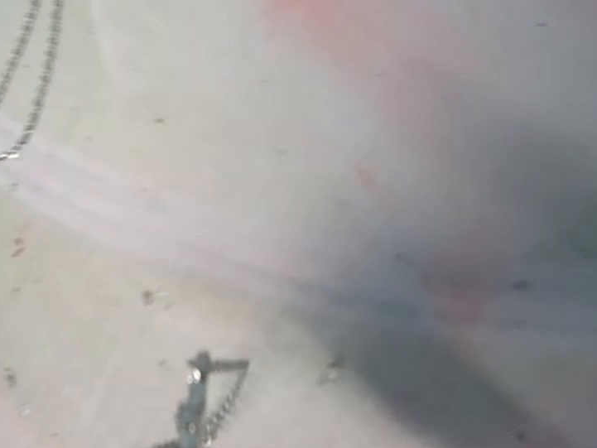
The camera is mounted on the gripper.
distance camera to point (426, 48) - 12.6 centimeters
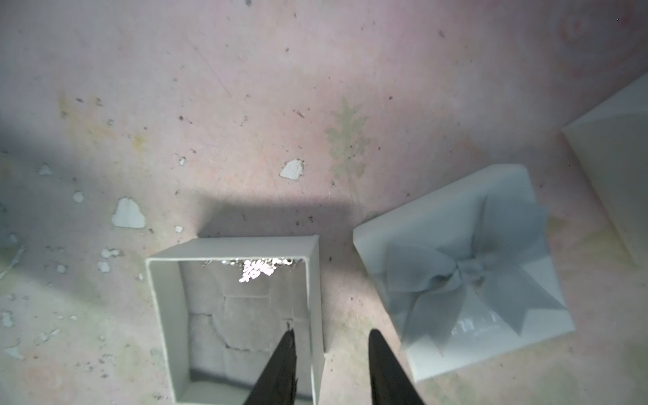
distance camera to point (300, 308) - 12.3 centimeters
